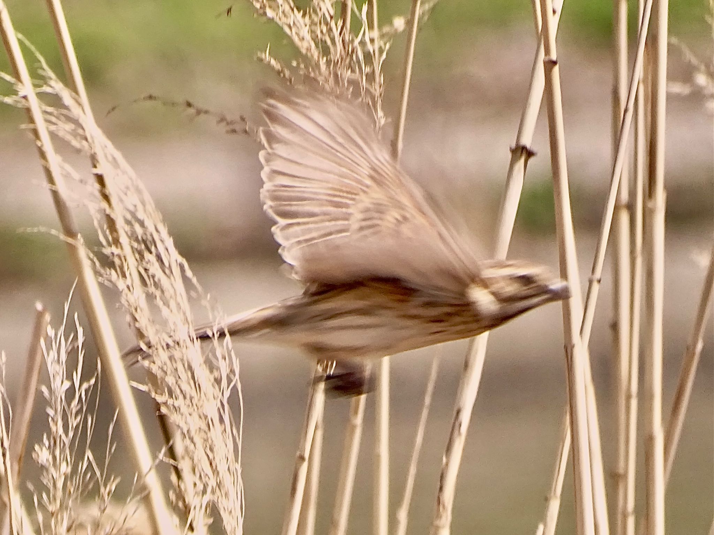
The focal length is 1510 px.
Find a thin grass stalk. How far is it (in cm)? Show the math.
Pixel: (27, 392)
Endpoints: (16, 479), (43, 305)
Size in the image = √((43 − 16)² + (479 − 305)²) = 176 px
Real size ≈ 6.0 cm
Distance from the camera = focal length × real size / size in the image = 1510 × 6.0 / 176 = 51.5 cm
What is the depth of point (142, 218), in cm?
45.8
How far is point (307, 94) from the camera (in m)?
0.474
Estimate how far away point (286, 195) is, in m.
0.487
